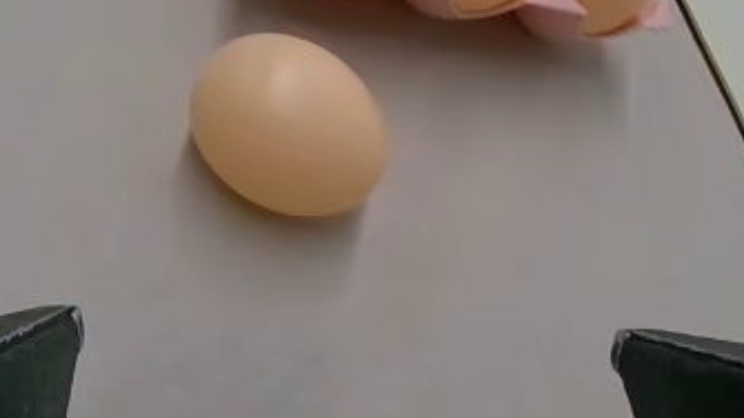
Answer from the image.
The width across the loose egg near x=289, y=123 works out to 4.7 centimeters.
